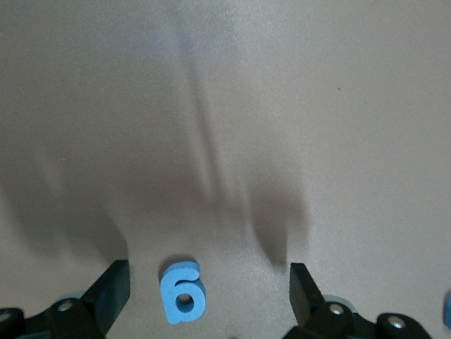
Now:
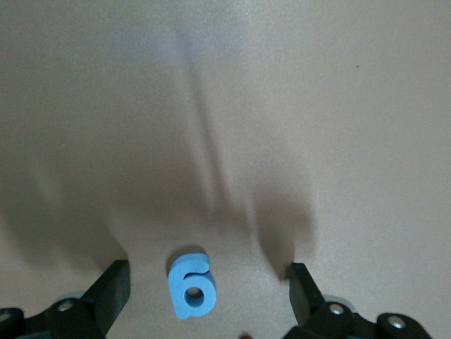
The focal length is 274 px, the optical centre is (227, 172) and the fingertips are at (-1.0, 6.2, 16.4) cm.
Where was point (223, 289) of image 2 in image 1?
[212, 295]
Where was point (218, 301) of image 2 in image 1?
[208, 308]
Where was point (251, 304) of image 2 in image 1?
[240, 309]
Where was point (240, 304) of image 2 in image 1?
[228, 310]
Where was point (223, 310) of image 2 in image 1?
[212, 315]
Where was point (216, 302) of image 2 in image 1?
[205, 308]
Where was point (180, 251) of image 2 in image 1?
[173, 259]
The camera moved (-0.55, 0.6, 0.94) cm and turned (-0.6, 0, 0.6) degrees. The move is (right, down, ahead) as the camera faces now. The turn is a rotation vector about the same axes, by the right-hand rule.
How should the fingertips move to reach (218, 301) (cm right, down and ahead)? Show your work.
Same point in image 1: (208, 308)
Lens distortion: small
With the camera's turn undone = (208, 308) rotated by (0.6, 0, -0.6) degrees = (210, 305)
Disparity in x = 210 − 218 = -8 px, too small to triangulate
Depth by eye ≈ 15.1 cm
Right of the camera = (x − centre x) × depth ÷ focal length = (218 − 227) × 15.1 ÷ 274 = -0.5 cm
Down from the camera = (y − centre y) × depth ÷ focal length = (301 − 172) × 15.1 ÷ 274 = 7.1 cm
Offset = (right, down, depth) − fingertips = (-0.5, 7.1, 15.1) − (-1.0, 6.2, 16.4) = (0.5, 0.9, -1.3) cm
Between the fingers? yes
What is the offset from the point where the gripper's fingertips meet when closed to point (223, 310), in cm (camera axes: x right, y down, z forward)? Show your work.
Same point in image 1: (212, 315)
Lens distortion: small
With the camera's turn undone = (212, 315) rotated by (0.6, 0, -0.6) degrees = (214, 312)
Disparity in x = 214 − 223 = -9 px, too small to triangulate
Depth by eye ≈ 15.2 cm
Right of the camera = (x − centre x) × depth ÷ focal length = (223 − 227) × 15.2 ÷ 274 = -0.2 cm
Down from the camera = (y − centre y) × depth ÷ focal length = (310 − 172) × 15.2 ÷ 274 = 7.7 cm
Offset = (right, down, depth) − fingertips = (-0.2, 7.7, 15.2) − (-1.0, 6.2, 16.4) = (0.8, 1.5, -1.2) cm
Between the fingers? maybe
